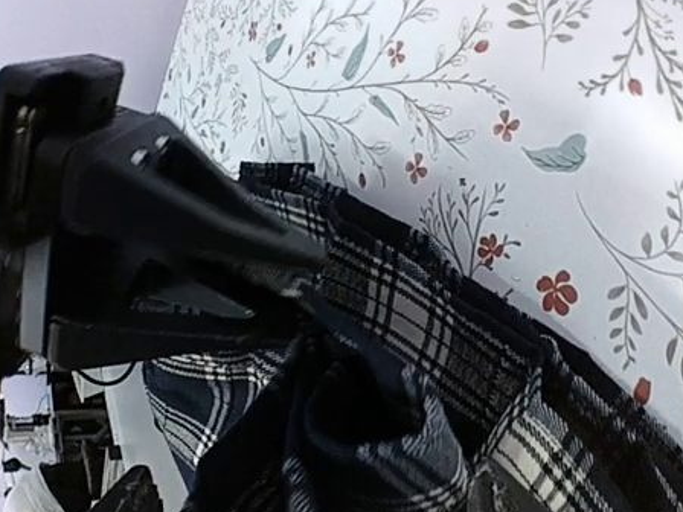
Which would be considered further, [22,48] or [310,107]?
[22,48]

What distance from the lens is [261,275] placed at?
17.5 centimetres

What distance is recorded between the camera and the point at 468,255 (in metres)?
0.214

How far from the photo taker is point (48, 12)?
525 mm

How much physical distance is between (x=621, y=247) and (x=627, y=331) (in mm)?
28

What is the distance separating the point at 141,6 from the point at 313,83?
411 millimetres

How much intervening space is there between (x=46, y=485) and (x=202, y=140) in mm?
3245

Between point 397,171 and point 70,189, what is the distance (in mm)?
165

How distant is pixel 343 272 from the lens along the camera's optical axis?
237 millimetres

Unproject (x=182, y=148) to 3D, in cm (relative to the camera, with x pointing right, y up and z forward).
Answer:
(-5.3, 3.5, 16.4)

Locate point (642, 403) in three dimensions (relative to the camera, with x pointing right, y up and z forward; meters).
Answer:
(0.099, -0.049, 0.147)

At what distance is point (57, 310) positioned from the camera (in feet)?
0.454

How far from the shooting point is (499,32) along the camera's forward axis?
0.197m

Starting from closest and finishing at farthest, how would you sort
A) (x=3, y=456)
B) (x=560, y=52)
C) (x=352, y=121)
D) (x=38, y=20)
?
(x=560, y=52) < (x=352, y=121) < (x=38, y=20) < (x=3, y=456)

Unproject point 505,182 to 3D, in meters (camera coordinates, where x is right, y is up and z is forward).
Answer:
(0.065, 0.029, 0.198)

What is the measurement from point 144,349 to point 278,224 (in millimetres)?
57

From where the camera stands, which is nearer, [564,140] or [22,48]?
[564,140]

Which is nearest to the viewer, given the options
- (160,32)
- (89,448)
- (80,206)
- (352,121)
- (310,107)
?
(80,206)

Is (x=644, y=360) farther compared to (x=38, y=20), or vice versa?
(x=38, y=20)

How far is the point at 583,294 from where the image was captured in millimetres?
168

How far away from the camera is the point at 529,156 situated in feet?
0.614

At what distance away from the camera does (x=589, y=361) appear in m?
0.163

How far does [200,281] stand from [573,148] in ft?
0.460
